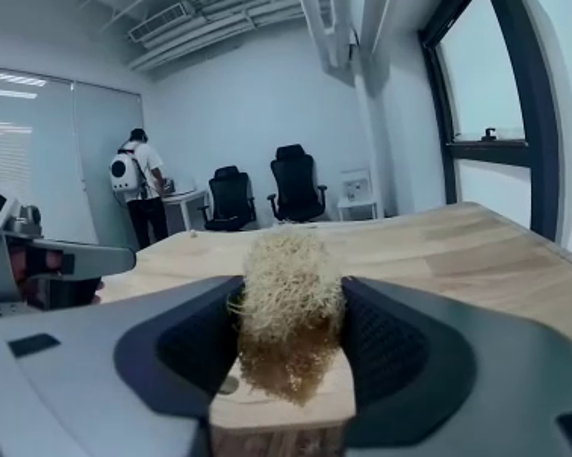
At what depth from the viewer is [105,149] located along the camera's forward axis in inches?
94.16

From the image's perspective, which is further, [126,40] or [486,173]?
[126,40]

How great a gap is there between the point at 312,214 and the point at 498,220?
6.139ft

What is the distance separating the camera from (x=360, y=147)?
2500 millimetres

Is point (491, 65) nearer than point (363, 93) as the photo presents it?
Yes

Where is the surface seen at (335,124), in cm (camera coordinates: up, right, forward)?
(122.8, 59.9, 249.4)

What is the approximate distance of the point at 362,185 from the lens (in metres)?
2.439

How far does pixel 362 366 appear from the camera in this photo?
0.278 ft

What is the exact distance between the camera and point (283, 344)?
0.294 ft

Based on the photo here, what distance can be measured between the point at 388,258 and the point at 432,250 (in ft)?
0.373

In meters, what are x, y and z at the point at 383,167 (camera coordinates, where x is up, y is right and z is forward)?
(0.617, 1.045, 2.238)

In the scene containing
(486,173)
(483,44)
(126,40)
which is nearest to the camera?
(483,44)

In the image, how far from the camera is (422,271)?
1.507 feet

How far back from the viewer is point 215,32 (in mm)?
2078

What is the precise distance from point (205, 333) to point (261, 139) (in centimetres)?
293.7

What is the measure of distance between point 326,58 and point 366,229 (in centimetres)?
222.0

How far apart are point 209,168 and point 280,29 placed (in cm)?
215.7

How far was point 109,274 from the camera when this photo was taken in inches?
7.86

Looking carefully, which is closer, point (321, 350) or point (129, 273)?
point (321, 350)

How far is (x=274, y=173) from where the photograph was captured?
2687 mm

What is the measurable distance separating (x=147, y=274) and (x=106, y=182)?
2.639m

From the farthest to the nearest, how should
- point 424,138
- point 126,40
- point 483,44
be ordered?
point 126,40 → point 424,138 → point 483,44

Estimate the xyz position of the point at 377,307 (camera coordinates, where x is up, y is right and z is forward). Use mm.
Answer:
(-28, 30, 75)
